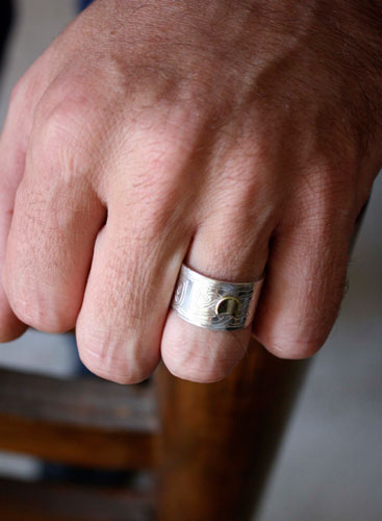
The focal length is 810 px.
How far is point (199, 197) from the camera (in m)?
0.20
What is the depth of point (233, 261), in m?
0.20
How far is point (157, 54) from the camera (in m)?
0.20
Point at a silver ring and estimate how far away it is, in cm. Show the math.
Position in the image: (214, 300)
Endpoints: (174, 294), (255, 307)
Span in the image = sqrt((255 - 174)^2 + (307 - 294)^2) = 82 px
Physical span: about 2.1 cm
Distance = focal length * physical span / span in the image = 810 * 2.1 / 82 = 20.7 cm
